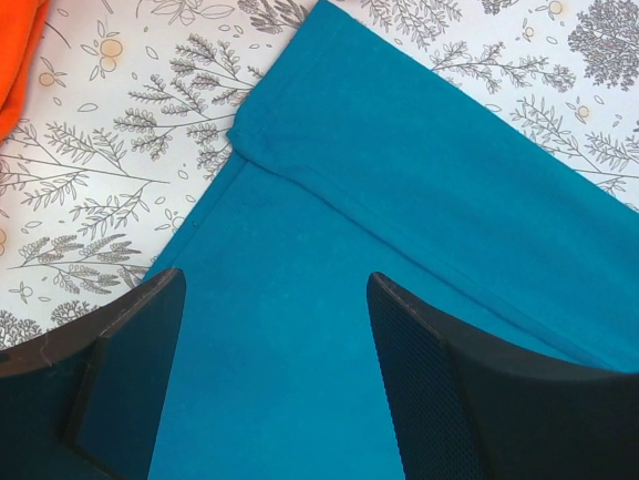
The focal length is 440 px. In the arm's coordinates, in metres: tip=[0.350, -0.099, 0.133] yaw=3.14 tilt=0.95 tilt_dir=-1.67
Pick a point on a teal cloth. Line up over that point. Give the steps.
Teal cloth: at (367, 166)
Spot straight below the gripper: (251, 270)
Offset right in the picture ≈ 0.071 m
Offset up in the picture ≈ 0.064 m
Picture right, in the arm's axes = (cos(yaw), sin(yaw)) = (cos(3.14), sin(3.14)) = (-1.000, 0.002)
Picture up, in the arm's axes = (-sin(yaw), cos(yaw)) = (-0.002, -1.000)
Move = offset right × picture right + offset up × picture up = 0.071 × (-1.000, 0.002) + 0.064 × (-0.002, -1.000) = (-0.071, -0.064) m
Goal = tip + move = (0.350, -0.099) + (-0.071, -0.064) = (0.279, -0.163) m
Length of the move = √((-0.071)² + (-0.064)²) = 0.096 m
Lined up before moving (within 0.02 m)? 0.096 ≥ 0.02, so no
